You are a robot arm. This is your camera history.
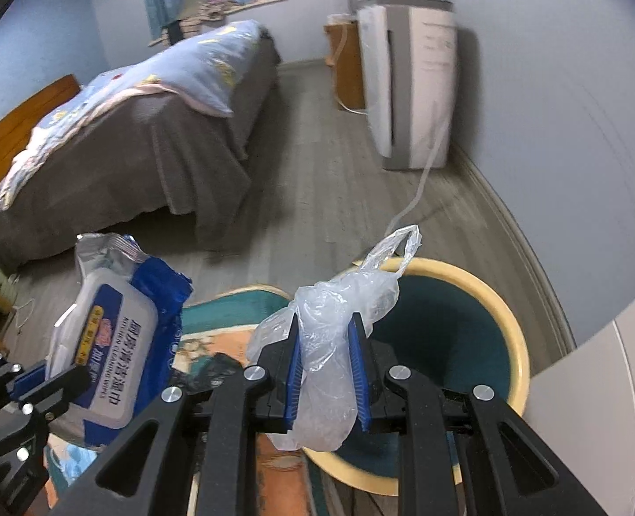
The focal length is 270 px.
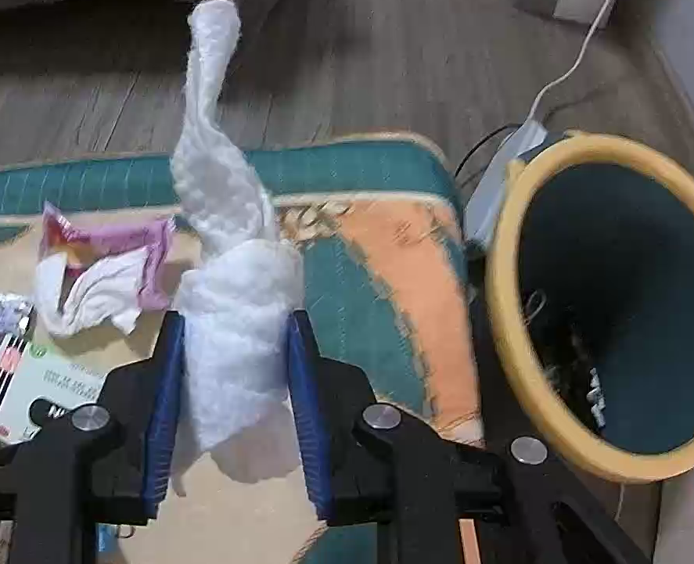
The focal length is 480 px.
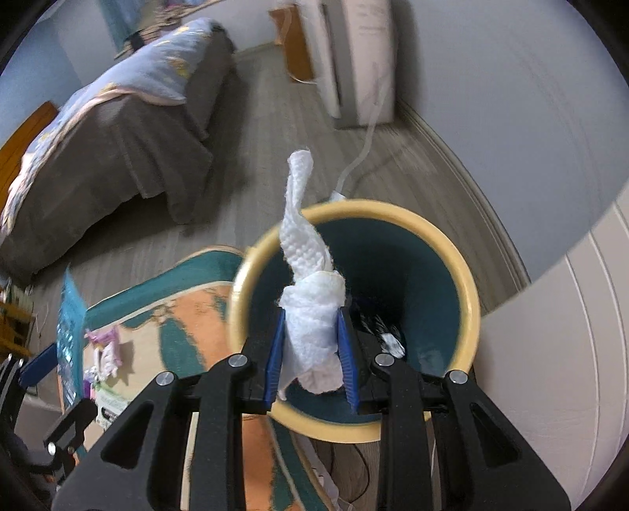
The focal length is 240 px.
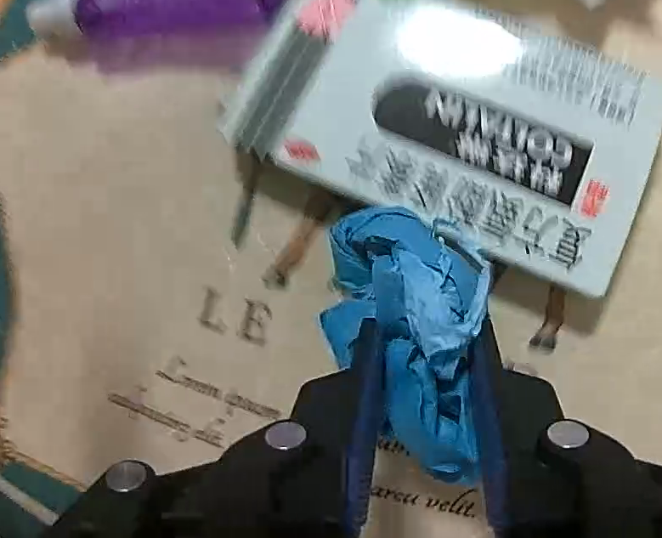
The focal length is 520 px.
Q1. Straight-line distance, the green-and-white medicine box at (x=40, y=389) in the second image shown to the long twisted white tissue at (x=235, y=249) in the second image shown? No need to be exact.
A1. Somewhere around 0.23 meters.

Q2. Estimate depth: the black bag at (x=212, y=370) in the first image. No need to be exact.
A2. Its depth is about 0.26 meters.

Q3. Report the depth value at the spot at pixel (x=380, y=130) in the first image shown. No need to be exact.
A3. The camera is 0.85 meters from the spot at pixel (x=380, y=130) in the first image shown.

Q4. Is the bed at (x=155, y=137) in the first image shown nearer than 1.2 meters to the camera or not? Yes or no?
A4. yes

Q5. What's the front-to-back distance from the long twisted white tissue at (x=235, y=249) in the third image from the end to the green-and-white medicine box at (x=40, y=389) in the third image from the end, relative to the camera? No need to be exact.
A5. My estimate is 0.14 meters.

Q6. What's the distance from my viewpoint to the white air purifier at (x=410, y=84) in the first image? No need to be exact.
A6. Maybe 0.64 meters.

